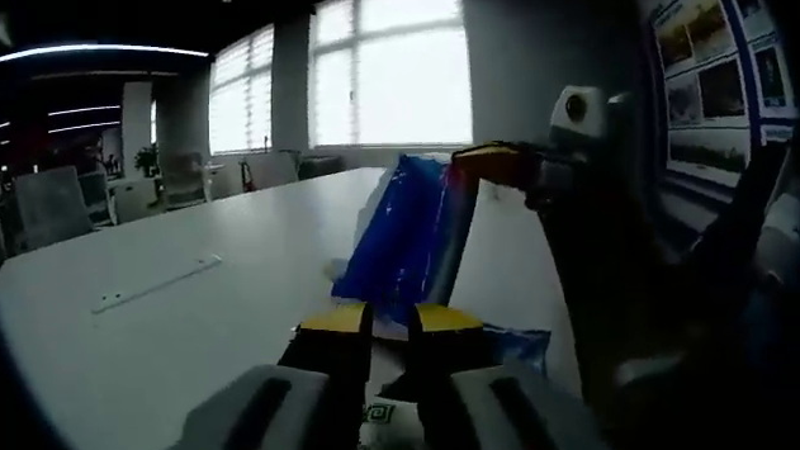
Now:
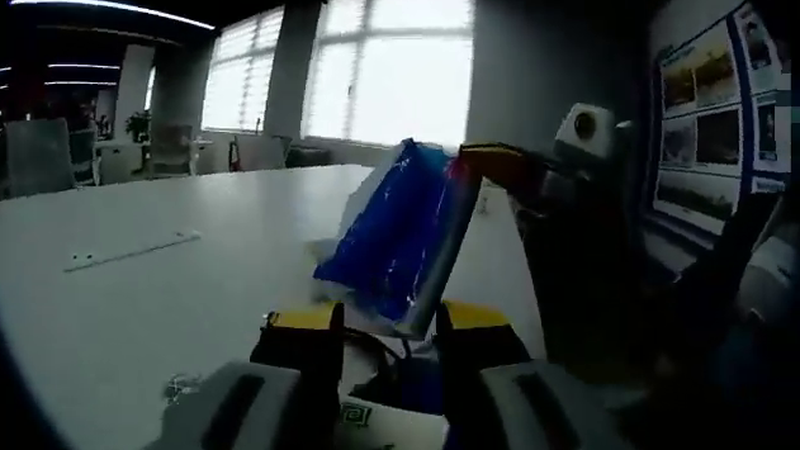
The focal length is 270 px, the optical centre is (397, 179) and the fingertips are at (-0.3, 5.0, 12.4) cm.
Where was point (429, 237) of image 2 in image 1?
[432, 245]
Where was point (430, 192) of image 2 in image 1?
[428, 201]
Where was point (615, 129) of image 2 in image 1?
[607, 106]
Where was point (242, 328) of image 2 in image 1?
[270, 343]
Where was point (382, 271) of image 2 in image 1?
[391, 281]
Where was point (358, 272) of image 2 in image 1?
[369, 285]
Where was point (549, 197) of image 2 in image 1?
[548, 186]
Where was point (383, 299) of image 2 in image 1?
[395, 307]
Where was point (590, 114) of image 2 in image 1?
[580, 96]
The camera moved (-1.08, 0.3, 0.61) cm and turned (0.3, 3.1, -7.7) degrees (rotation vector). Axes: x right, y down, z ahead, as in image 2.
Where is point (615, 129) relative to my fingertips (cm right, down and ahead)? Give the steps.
Match in image 1: (607, 106)
Lens distortion: too large to triangulate
Depth by eye ≈ 18.5 cm
Right of the camera ≈ 20.2 cm
Down from the camera ≈ -4.6 cm
From the fingertips = (right, down, depth) - fingertips = (20.2, -4.6, 18.5) - (-0.3, 5.0, 12.4) = (20.5, -9.6, 6.1) cm
Between the fingers? no
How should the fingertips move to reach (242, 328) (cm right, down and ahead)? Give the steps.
Match in image 1: (270, 343)
Lens distortion: too large to triangulate
Depth by eye ≈ 21.9 cm
Right of the camera ≈ -16.5 cm
Down from the camera ≈ 15.9 cm
From the fingertips = (right, down, depth) - fingertips = (-16.5, 15.9, 21.9) - (-0.3, 5.0, 12.4) = (-16.2, 10.9, 9.5) cm
Between the fingers? no
